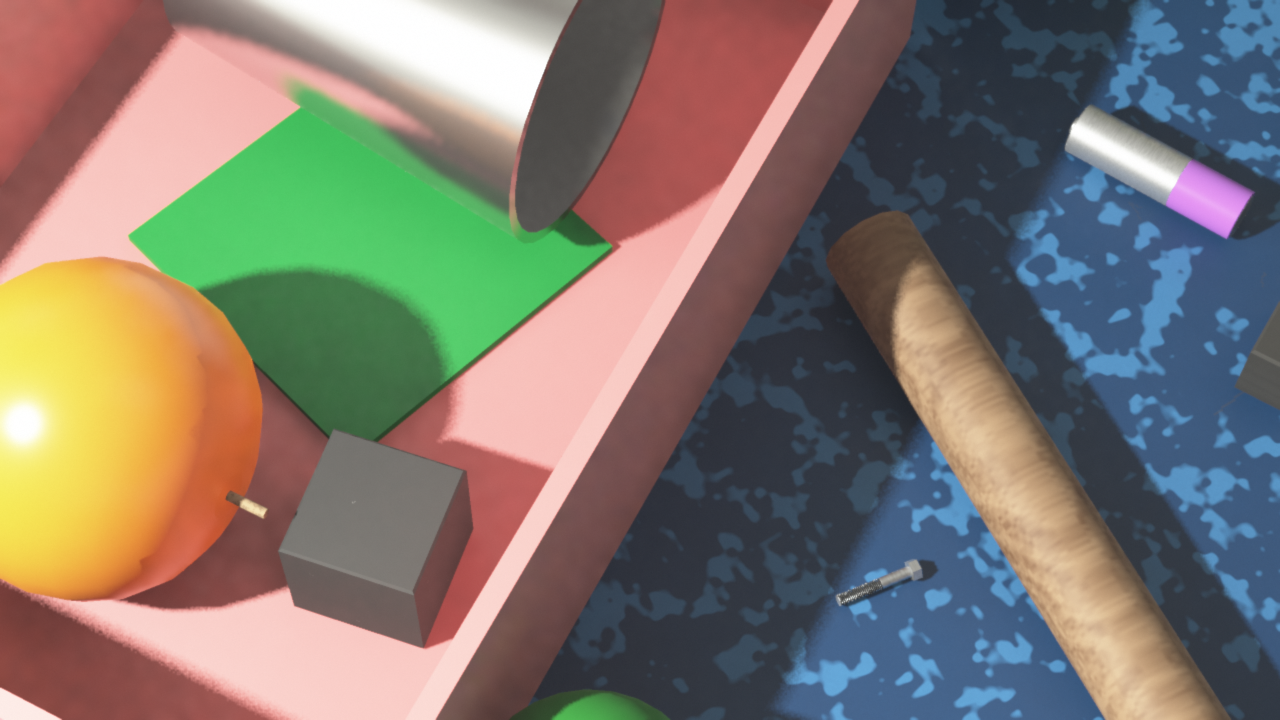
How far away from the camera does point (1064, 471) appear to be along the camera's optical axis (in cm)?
59.9

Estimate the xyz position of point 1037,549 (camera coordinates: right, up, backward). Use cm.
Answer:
(9.5, -4.5, -59.0)

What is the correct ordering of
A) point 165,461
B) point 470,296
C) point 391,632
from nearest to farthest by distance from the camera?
point 165,461 < point 391,632 < point 470,296

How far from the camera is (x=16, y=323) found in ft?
1.80

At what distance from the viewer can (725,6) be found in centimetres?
69.0

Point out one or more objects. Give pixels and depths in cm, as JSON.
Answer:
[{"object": "tile", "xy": [355, 273], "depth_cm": 64.4}, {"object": "cube", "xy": [377, 538], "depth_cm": 57.4}]

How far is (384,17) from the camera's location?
0.60 m

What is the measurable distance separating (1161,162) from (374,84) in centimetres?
21.0

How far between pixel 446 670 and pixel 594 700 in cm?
4.1

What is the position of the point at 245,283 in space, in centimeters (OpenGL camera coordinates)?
(-10.3, 2.0, -64.2)

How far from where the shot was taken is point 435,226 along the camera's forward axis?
65.1cm

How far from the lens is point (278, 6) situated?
0.61m

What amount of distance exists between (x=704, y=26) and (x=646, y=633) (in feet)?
0.59

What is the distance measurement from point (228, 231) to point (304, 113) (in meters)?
0.04

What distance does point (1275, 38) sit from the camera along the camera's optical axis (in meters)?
0.69

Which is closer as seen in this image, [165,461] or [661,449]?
[165,461]

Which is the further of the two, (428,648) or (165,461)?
(428,648)

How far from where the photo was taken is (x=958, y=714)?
593 millimetres
